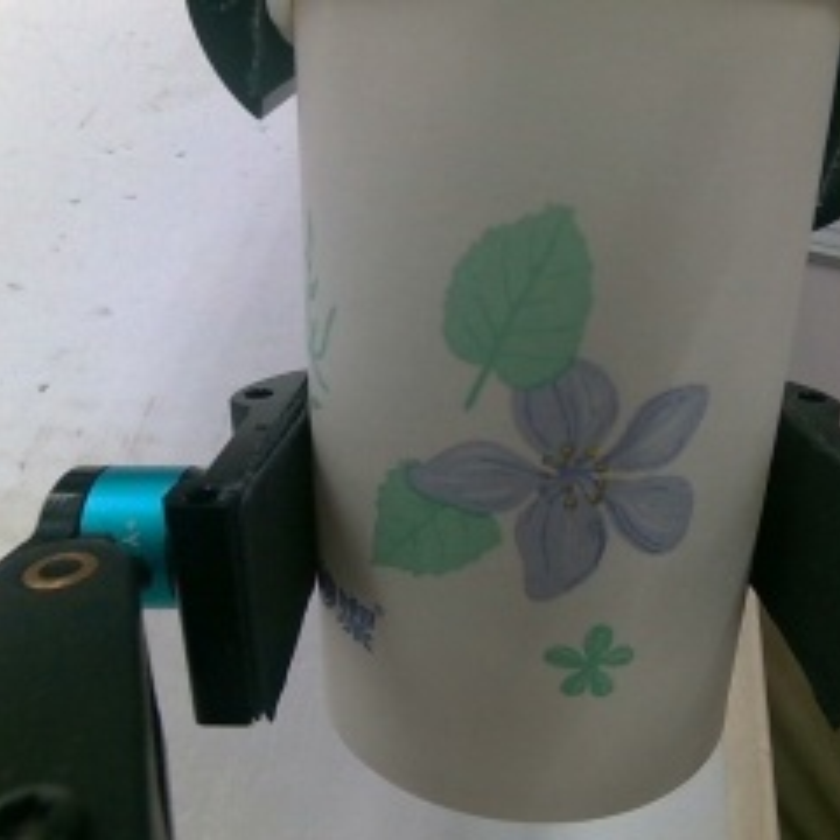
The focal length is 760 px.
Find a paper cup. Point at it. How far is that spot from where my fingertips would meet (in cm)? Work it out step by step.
Where the fingertips would meet: at (523, 469), depth ≈ 11.4 cm
Paper cup: at (565, 148), depth ≈ 6.2 cm
Forward = object depth - fingertip depth = 6.2 - 11.4 = -5.2 cm
Right of the fingertips ≈ -0.1 cm
Down from the fingertips ≈ -2.9 cm
Distance = √(forward² + right² + down²) = √((-5.2)² + (-0.1)² + (-2.9)²) = 6.0 cm
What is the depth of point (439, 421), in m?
0.072
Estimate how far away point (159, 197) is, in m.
0.274
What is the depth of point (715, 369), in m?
0.071
